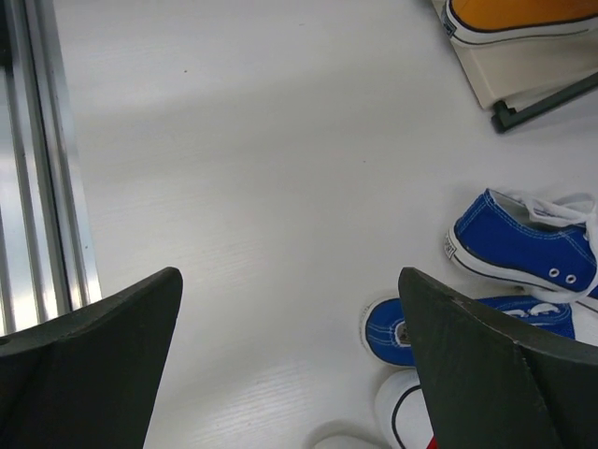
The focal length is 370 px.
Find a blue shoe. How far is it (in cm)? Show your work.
Location: (519, 238)
Endpoints: (520, 284), (524, 193)
Size in the image = sqrt((524 - 520)**2 + (284 - 193)**2) = 91 px
True size ~ 8.8 cm
Depth = focal length * true size / size in the image = 370 * 8.8 / 91 = 35.8 cm
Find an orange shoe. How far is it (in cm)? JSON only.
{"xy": [474, 22], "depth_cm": 38.3}
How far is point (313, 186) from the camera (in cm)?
39.9
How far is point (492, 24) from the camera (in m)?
0.39
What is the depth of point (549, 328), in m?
0.34
